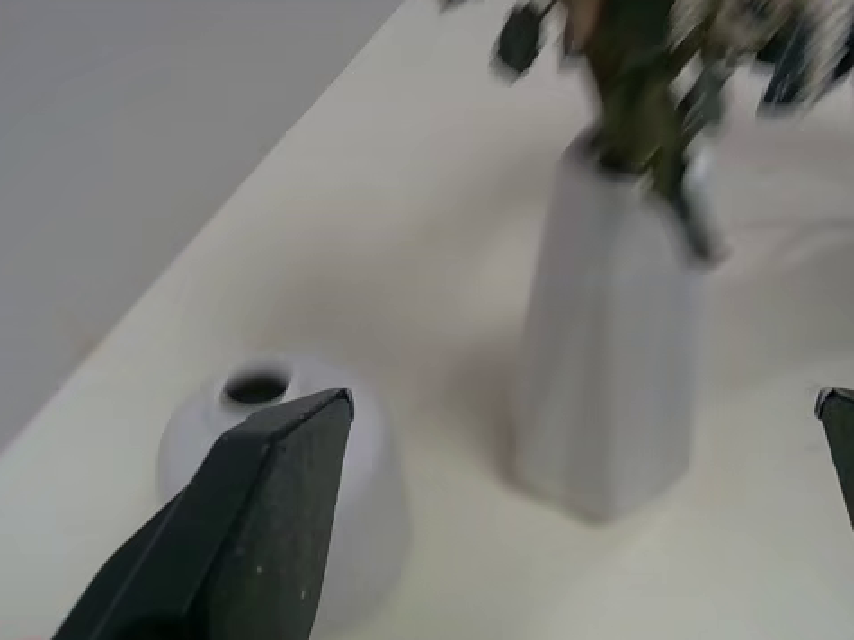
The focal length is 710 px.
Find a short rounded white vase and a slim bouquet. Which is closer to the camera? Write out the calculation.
Short rounded white vase: at (606, 374), depth ~ 22.3 cm
Slim bouquet: at (666, 6), depth ~ 16.0 cm
Compare the depths: 16.0 < 22.3
Closer to the camera: slim bouquet
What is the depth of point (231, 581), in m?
0.063
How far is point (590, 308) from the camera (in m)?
0.210
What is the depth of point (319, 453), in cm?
8.8
